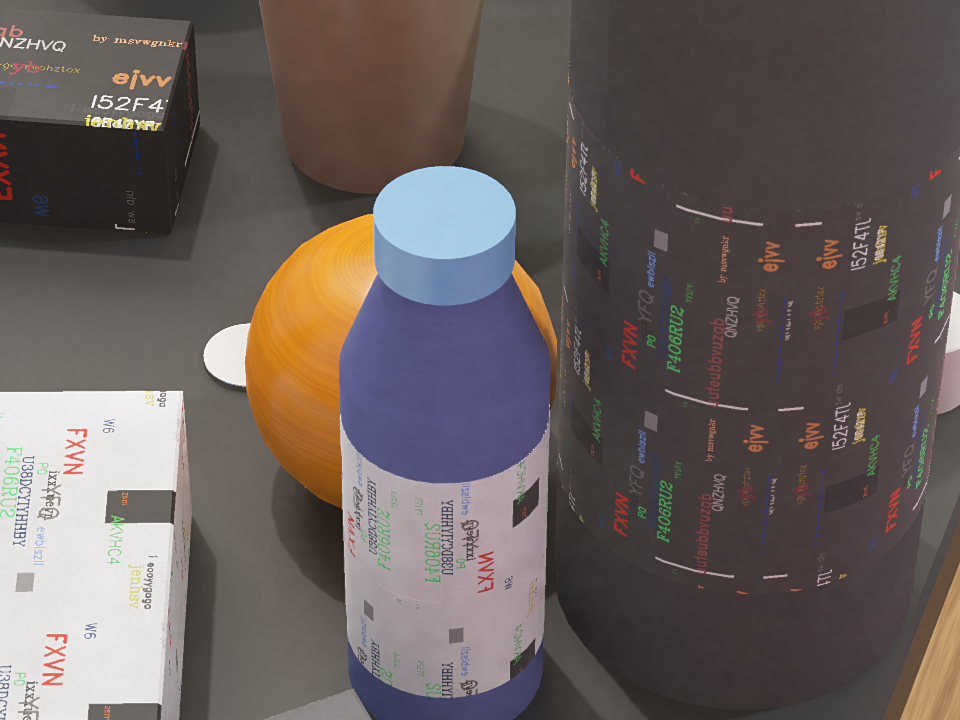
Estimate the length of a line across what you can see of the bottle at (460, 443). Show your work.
Real size ≈ 4.6 cm
Endpoints: (341, 443), (548, 443)
Size in pixels = 548 - 341 = 207 px
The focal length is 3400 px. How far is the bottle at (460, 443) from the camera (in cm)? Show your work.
Distance from the camera = focal length × real size / size in pixels = 3400 × 4.6 / 207 = 75.6 cm
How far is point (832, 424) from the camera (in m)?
0.743
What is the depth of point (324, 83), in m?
0.912
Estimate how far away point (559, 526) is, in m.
0.814
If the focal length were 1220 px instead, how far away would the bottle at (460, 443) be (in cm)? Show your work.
Distance from the camera = focal length × real size / size in pixels = 1220 × 4.6 / 207 = 27.1 cm
